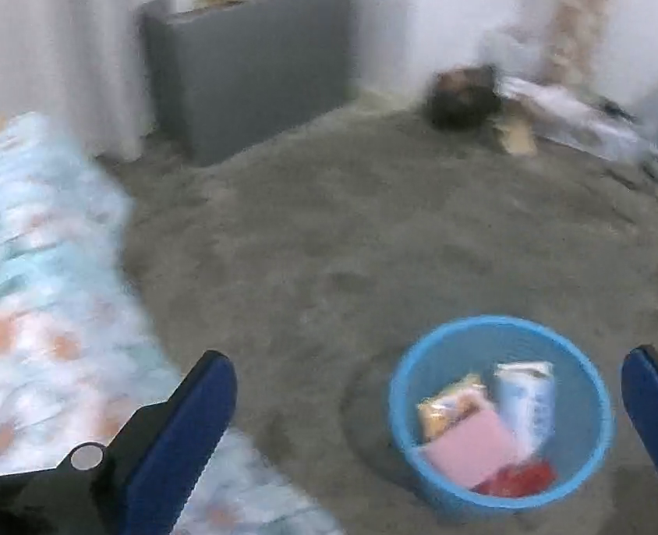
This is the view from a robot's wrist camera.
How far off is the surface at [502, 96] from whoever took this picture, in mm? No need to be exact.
Approx. 1288 mm.

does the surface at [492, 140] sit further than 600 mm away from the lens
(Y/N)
Y.

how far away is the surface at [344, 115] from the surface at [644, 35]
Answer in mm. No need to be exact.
Approx. 1001 mm.

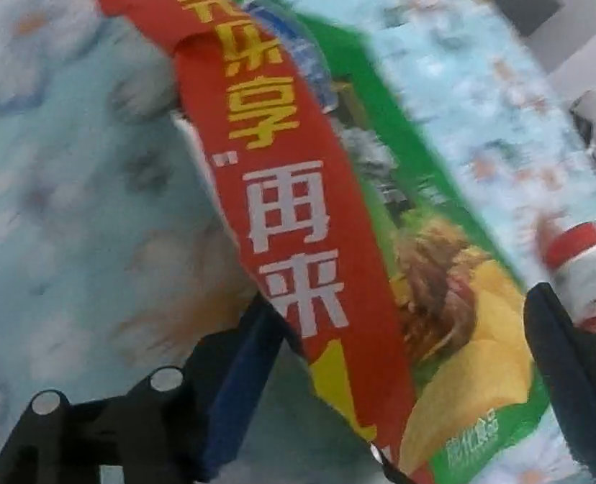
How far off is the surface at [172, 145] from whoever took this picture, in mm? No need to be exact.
Approx. 160 mm.

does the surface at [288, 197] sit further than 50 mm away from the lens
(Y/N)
Y.

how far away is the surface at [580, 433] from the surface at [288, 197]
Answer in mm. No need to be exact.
Approx. 82 mm.

